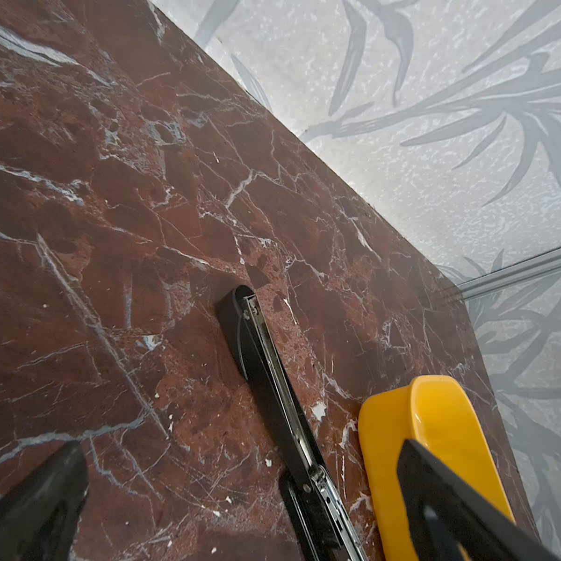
> Measure how far the long black stapler at (x=325, y=532) is from the gripper's fingertips. Measure in mm. Digits only.
181
> In this picture, the yellow tray at (x=449, y=423) is left of the gripper or right?
right
> how far till the fingertips are even with the yellow tray at (x=449, y=423)
Measure in mm. Digits only.
196
